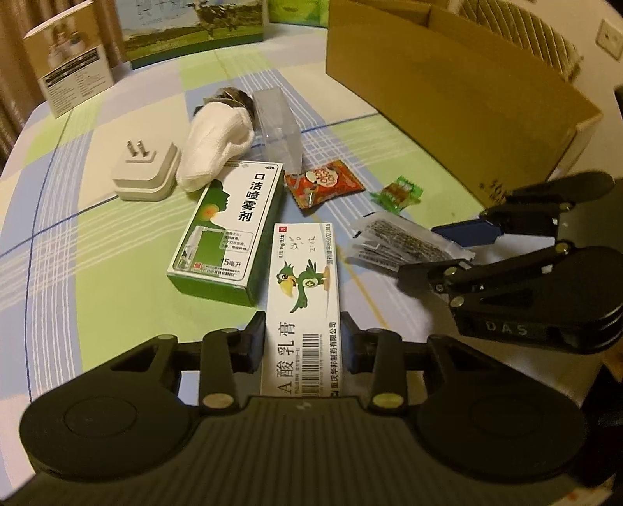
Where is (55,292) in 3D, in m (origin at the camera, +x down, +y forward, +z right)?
(0.040, 0.187, -0.222)

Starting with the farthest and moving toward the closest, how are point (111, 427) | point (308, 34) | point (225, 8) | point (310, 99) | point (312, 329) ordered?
point (308, 34) → point (225, 8) → point (310, 99) → point (312, 329) → point (111, 427)

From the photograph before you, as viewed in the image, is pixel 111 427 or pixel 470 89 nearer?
pixel 111 427

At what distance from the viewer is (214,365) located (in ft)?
0.252

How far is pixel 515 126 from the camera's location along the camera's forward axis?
17.4 centimetres

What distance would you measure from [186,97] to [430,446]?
0.433 meters

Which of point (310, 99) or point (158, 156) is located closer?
point (158, 156)

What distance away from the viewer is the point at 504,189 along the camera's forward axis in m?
0.215

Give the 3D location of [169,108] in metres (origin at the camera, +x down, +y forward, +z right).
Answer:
(-0.187, 0.329, -0.180)

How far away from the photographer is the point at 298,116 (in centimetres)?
31.5

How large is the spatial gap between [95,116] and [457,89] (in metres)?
0.483

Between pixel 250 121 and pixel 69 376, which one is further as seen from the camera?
pixel 250 121

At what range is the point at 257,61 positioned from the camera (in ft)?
1.331

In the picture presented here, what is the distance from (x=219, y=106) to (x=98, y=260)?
0.171 meters

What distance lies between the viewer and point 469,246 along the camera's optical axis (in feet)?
0.580

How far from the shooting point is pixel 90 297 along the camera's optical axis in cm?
18.9

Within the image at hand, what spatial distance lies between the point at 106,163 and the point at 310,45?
1.363 ft

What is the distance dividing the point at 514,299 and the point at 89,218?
1.093ft

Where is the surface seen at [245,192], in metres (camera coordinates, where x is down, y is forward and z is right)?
(-0.041, 0.209, -0.043)

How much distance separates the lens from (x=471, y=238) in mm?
173

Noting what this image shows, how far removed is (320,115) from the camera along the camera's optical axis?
1.045 feet

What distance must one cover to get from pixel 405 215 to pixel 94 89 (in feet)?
1.784

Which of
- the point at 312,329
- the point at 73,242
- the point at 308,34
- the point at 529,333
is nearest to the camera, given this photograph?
the point at 529,333
